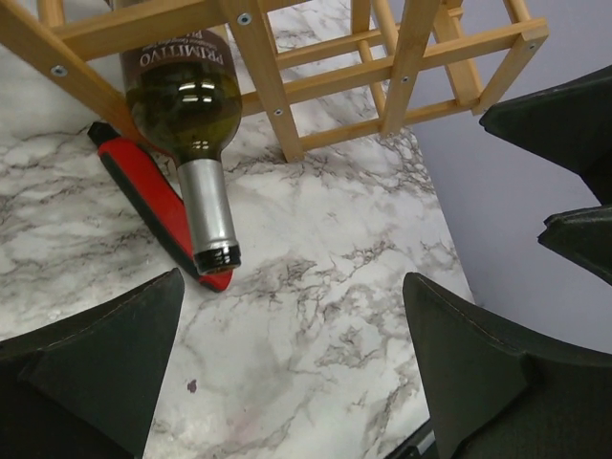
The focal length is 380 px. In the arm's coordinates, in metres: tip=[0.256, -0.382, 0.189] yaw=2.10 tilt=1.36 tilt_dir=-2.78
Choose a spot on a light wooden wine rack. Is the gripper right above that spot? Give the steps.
Light wooden wine rack: pixel (55, 47)
Where the gripper would land: (149, 337)
Offset right in the image ≈ -0.103 m
Offset up in the image ≈ 0.119 m
Image right, in the arm's axes = (cos(yaw), sin(yaw)) = (cos(2.10), sin(2.10)) = (-0.505, 0.863)
Image up, in the arm's axes = (-sin(yaw), cos(yaw)) = (-0.863, -0.505)
Move = offset right * image right + offset up * image up = -0.103 * (-0.505, 0.863) + 0.119 * (-0.863, -0.505) = (-0.051, -0.149) m
Goal = tip + move = (0.256, -0.382) + (-0.051, -0.149) = (0.205, -0.531) m
Distance to move = sqrt((-0.051)^2 + (-0.149)^2) = 0.157 m
Lined up (within 0.02 m)? 0.157 >= 0.02, so no
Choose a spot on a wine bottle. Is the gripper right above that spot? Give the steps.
Wine bottle: pixel (184, 98)
Where the gripper would land: (149, 337)
Offset right in the image ≈ -0.036 m, after correcting for the viewing angle (in raw pixels, the point is right of the landing spot)
Offset up in the image ≈ 0.127 m
Image right, in the arm's axes = (cos(yaw), sin(yaw)) = (cos(2.10), sin(2.10)) = (-0.505, 0.863)
Image up, in the arm's axes = (-sin(yaw), cos(yaw)) = (-0.863, -0.505)
Move = offset right * image right + offset up * image up = -0.036 * (-0.505, 0.863) + 0.127 * (-0.863, -0.505) = (-0.091, -0.095) m
Goal = tip + move = (0.256, -0.382) + (-0.091, -0.095) = (0.165, -0.477) m
Distance to move = sqrt((-0.091)^2 + (-0.095)^2) = 0.132 m
Lined up (within 0.02 m)? 0.132 >= 0.02, so no
